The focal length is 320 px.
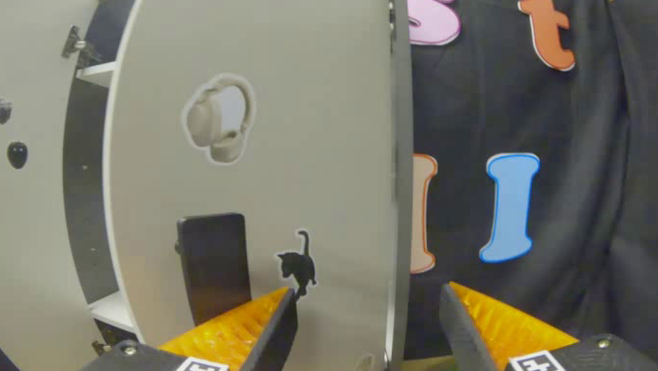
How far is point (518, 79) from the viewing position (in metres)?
0.642

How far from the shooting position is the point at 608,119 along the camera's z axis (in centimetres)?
61.9

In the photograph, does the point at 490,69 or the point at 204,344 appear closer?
the point at 204,344

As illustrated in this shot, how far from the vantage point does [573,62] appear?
617mm

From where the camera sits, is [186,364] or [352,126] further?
[352,126]

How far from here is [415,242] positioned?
27.78 inches

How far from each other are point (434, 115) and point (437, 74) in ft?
0.383

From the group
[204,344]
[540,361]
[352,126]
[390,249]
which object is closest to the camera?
[540,361]

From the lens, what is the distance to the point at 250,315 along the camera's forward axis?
12.3cm

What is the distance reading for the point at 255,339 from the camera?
0.335ft

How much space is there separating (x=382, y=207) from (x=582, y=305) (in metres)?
0.964

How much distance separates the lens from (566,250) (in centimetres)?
68.4

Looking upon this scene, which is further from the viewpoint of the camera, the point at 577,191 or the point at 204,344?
the point at 577,191

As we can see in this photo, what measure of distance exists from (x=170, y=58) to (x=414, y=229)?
0.663 meters

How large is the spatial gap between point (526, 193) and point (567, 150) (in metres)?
0.189

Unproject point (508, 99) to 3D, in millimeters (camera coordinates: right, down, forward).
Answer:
(445, -239, 651)

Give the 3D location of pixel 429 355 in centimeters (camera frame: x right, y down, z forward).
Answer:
(27.0, 56.5, 74.2)

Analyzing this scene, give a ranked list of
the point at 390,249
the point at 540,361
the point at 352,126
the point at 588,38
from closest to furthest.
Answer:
the point at 540,361 < the point at 352,126 < the point at 390,249 < the point at 588,38

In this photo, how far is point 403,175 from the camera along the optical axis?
0.315m

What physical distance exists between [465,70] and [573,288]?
816 millimetres

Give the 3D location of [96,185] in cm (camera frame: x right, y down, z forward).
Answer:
(-41.8, 1.0, 44.0)

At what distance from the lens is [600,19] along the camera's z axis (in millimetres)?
579

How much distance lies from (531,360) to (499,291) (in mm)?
812
